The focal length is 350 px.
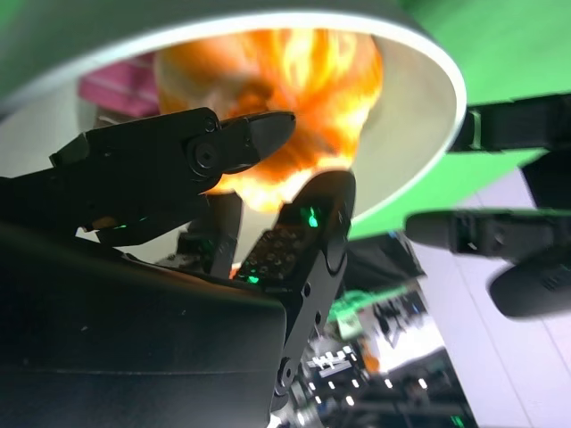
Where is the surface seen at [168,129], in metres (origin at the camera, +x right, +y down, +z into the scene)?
(-0.035, -0.024, 0.099)

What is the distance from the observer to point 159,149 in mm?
99

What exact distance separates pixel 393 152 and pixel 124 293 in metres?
0.19

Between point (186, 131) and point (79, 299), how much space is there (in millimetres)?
57

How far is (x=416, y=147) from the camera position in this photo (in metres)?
0.20

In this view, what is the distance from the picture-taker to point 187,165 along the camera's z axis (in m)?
0.10

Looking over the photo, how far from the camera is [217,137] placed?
11.1cm

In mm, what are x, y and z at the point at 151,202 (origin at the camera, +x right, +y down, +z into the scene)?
(-40, -3, 99)

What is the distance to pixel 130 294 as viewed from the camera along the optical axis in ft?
0.24

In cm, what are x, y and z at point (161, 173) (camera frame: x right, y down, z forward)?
(-3.7, -1.1, 10.0)

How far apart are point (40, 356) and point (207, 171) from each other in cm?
6.5

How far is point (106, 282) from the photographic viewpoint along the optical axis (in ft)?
0.23

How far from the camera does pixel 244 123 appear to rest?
0.12 m

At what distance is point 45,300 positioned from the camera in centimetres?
6.2

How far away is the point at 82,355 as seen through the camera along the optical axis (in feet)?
0.21
